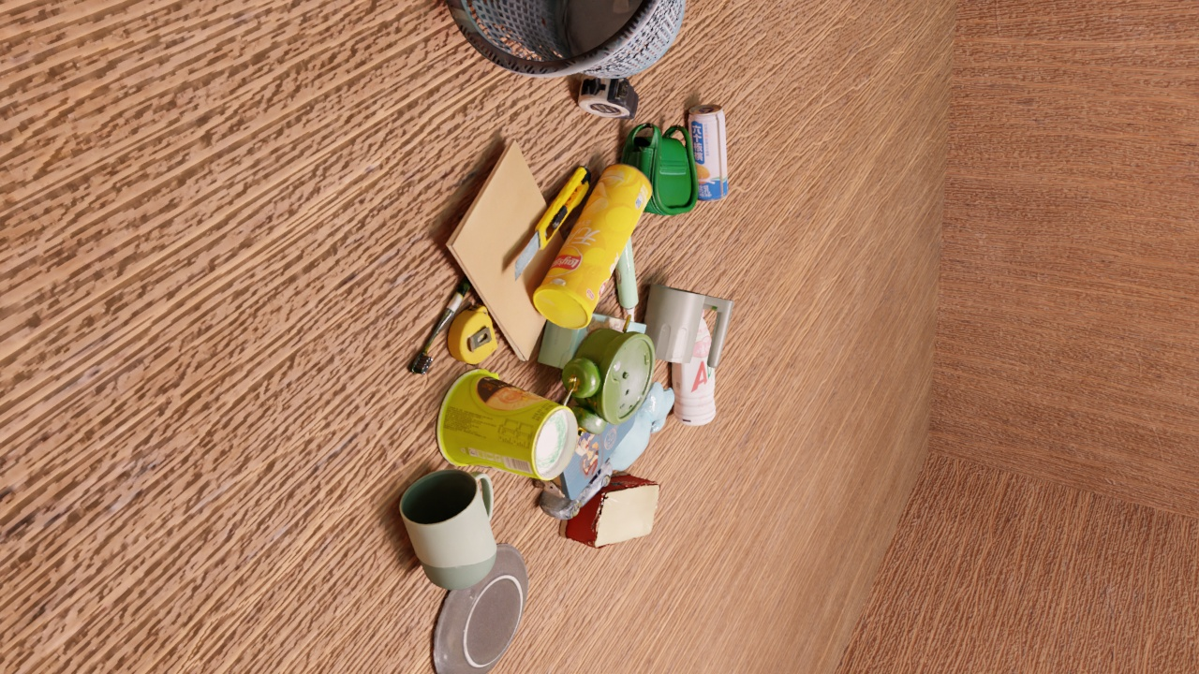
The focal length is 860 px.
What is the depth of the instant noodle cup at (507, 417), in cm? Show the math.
Edges: (440, 405), (571, 458)
Real span across the view: about 15.3 cm
Span in the image = sqrt((571 - 440)^2 + (458 - 405)^2) = 141 px
Depth = focal length * real span / span in the image = 860 * 15.3 / 141 = 93.3 cm
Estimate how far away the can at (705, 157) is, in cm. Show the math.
Edges: (704, 104), (713, 200)
Real span across the view: about 14.3 cm
Span in the image = sqrt((713 - 704)^2 + (200 - 104)^2) = 96 px
Depth = focal length * real span / span in the image = 860 * 14.3 / 96 = 128.1 cm
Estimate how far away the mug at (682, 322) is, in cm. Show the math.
Edges: (644, 317), (726, 335)
Real span across the view: about 12.1 cm
Span in the image = sqrt((726 - 644)^2 + (335 - 317)^2) = 84 px
Depth = focal length * real span / span in the image = 860 * 12.1 / 84 = 123.9 cm
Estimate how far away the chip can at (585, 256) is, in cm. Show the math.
Edges: (632, 165), (553, 324)
Real span across the view: about 21.2 cm
Span in the image = sqrt((632 - 553)^2 + (324 - 165)^2) = 178 px
Depth = focal length * real span / span in the image = 860 * 21.2 / 178 = 102.4 cm
